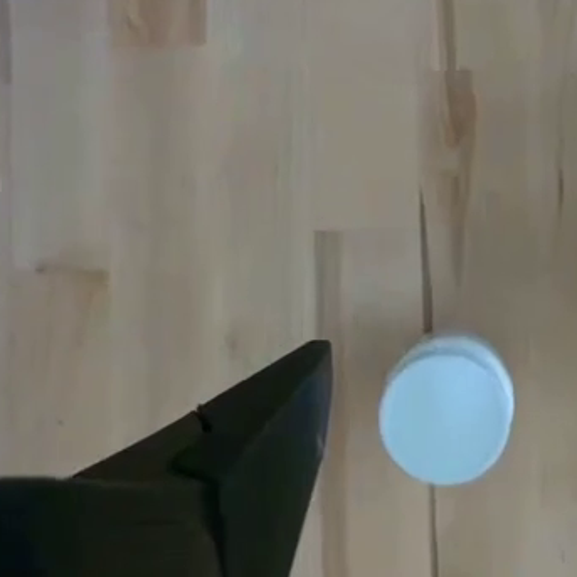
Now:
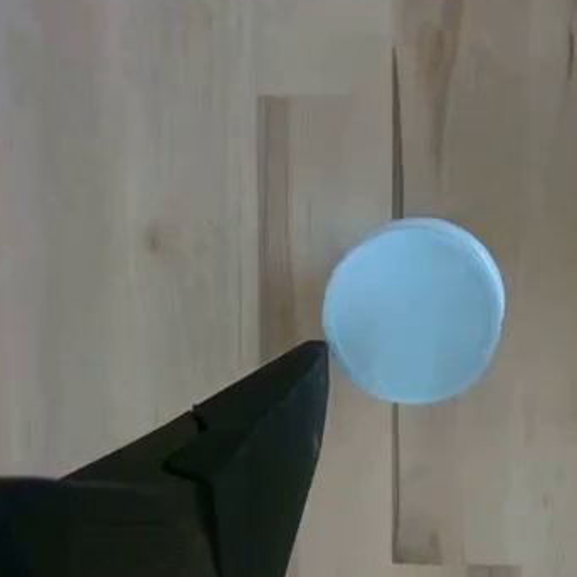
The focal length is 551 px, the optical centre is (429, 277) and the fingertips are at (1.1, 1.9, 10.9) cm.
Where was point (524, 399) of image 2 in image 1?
[537, 471]
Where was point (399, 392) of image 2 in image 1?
[436, 479]
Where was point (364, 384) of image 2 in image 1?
[404, 466]
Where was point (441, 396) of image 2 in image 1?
[468, 478]
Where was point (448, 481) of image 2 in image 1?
[477, 549]
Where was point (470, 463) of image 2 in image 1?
[494, 531]
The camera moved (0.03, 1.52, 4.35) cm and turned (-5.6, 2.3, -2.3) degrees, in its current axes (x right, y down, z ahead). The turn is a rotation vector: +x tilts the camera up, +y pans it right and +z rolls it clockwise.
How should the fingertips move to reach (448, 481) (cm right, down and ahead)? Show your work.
Match in image 1: (477, 549)
Lens distortion: small
With the camera's turn undone = (477, 549) rotated by (5.6, -2.3, 2.3) degrees = (444, 486)
Disparity in y = 486 - 481 = 5 px, too small to triangulate
Depth by eye ≈ 17.9 cm
Right of the camera = (x - centre x) * depth / focal length = (448 - 429) * 17.9 / 551 = 0.6 cm
Down from the camera = (y - centre y) * depth / focal length = (481 - 277) * 17.9 / 551 = 6.6 cm
From the fingertips = (right, down, depth) - fingertips = (0.6, 6.6, 17.9) - (1.1, 1.9, 10.9) = (-0.5, 4.7, 7.0) cm
Between the fingers? no
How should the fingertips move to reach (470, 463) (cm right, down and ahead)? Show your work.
Match in image 1: (494, 531)
Lens distortion: small
With the camera's turn undone = (494, 531) rotated by (5.6, -2.3, 2.3) degrees = (461, 469)
Disparity in x = 461 - 470 = -9 px, too small to triangulate
Depth by eye ≈ 17.9 cm
Right of the camera = (x - centre x) * depth / focal length = (470 - 429) * 17.9 / 551 = 1.3 cm
Down from the camera = (y - centre y) * depth / focal length = (463 - 277) * 17.9 / 551 = 6.0 cm
From the fingertips = (right, down, depth) - fingertips = (1.3, 6.0, 17.9) - (1.1, 1.9, 10.9) = (0.2, 4.1, 7.0) cm
Between the fingers? no
